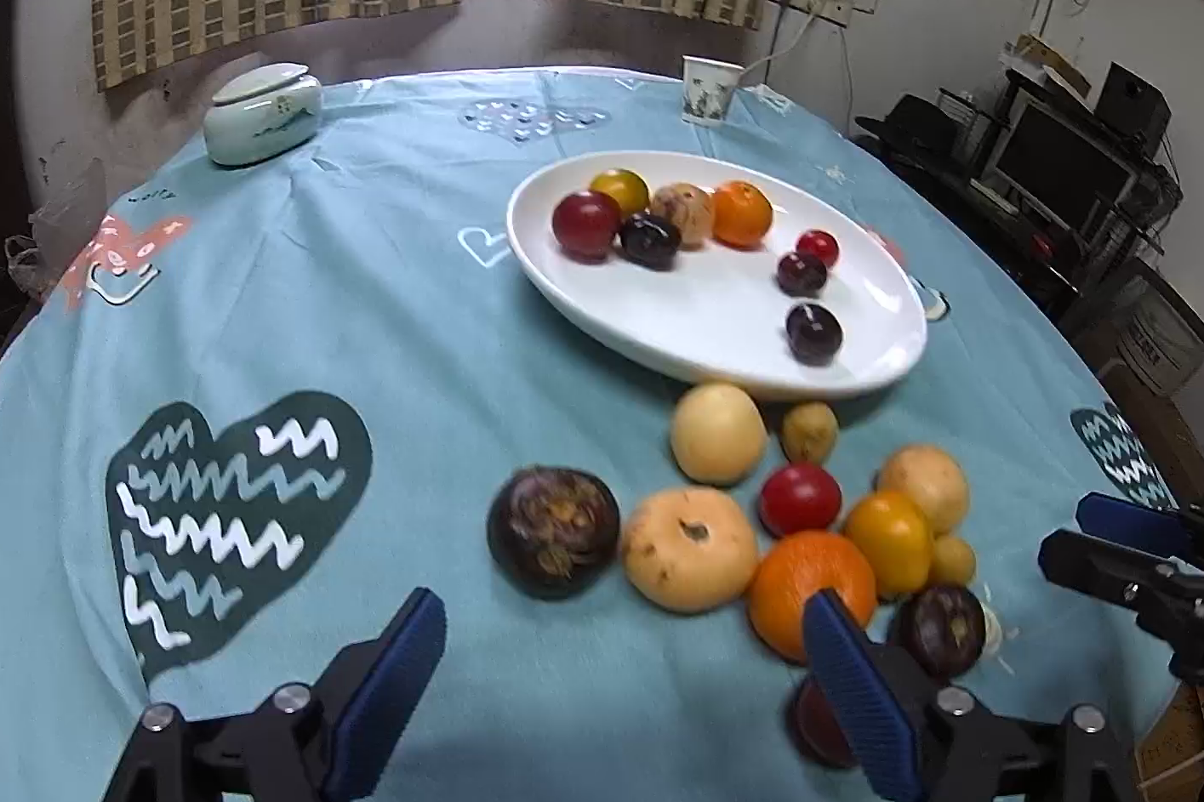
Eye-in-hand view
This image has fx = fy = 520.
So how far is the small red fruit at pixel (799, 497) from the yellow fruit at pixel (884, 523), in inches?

roughly 1.4 inches

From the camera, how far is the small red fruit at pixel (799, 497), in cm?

roughly 18.6 centimeters

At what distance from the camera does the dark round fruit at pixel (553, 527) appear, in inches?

roughly 6.5 inches

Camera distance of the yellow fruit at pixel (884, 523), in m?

roughly 0.174 meters

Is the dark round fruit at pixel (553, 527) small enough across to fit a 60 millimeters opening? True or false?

true

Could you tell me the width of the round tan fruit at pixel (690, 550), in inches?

roughly 1.8 inches

